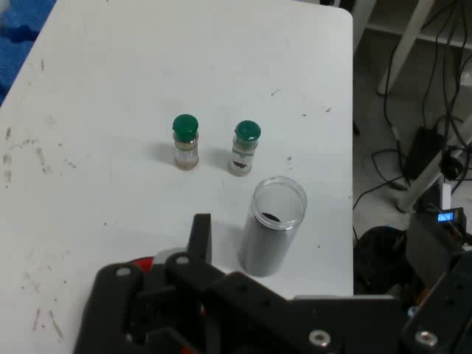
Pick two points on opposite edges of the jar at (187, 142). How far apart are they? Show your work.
Physical span ≈ 3.3 cm
Endpoints: (175, 142), (197, 142)
Apparent span = 197 - 175 = 22 px
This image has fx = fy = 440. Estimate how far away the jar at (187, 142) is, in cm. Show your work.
Depth = focal length * physical span / apparent span = 440 * 3.3 / 22 = 66.0 cm
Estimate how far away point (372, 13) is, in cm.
150.3
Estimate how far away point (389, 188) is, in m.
1.363
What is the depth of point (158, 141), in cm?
74.0
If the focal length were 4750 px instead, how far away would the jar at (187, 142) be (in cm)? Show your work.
Depth = focal length * physical span / apparent span = 4750 * 3.3 / 22 = 712.5 cm
